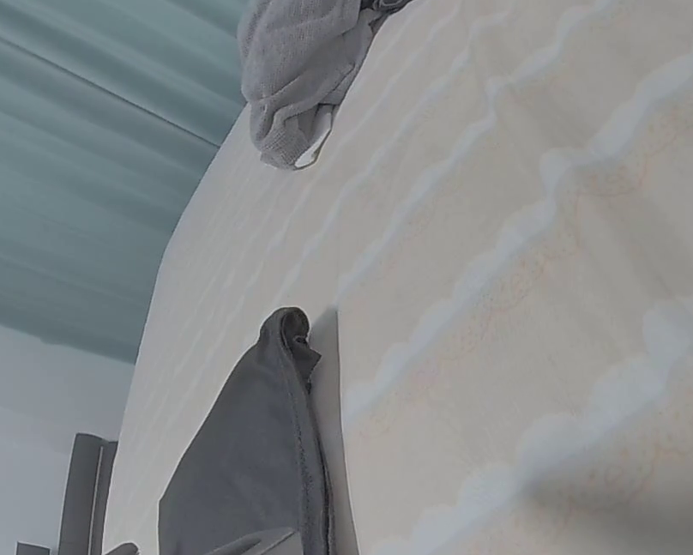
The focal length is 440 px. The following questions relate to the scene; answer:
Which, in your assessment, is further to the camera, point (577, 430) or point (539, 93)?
point (539, 93)

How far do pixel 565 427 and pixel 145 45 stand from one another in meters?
1.81

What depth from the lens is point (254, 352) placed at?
270 millimetres

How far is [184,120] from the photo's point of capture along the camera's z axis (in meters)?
1.71

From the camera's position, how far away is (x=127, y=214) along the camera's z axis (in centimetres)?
198.0

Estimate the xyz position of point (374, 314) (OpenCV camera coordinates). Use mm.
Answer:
(14, 18, 225)

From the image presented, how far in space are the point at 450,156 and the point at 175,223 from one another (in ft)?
6.57

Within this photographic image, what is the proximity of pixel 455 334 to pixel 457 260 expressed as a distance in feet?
0.11

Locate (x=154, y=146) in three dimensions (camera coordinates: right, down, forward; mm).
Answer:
(-775, -512, 1773)

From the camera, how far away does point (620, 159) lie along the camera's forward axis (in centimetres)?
12.7

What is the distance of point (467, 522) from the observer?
128 millimetres

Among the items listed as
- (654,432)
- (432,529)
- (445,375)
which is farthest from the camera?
(445,375)

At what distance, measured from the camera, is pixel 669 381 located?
0.291ft

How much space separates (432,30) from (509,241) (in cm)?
23.7

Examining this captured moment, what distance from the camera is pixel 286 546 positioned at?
9.3 cm

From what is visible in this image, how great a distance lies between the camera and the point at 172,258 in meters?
1.30

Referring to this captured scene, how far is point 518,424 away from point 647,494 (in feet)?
0.16

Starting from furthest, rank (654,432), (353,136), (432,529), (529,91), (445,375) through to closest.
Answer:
(353,136) > (529,91) > (445,375) > (432,529) > (654,432)

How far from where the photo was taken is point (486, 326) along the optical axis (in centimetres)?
15.4

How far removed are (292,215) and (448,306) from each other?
255 millimetres

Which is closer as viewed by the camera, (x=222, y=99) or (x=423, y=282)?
(x=423, y=282)

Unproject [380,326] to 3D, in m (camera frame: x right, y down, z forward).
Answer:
(0.016, 0.023, 0.216)

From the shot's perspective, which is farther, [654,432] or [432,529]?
[432,529]
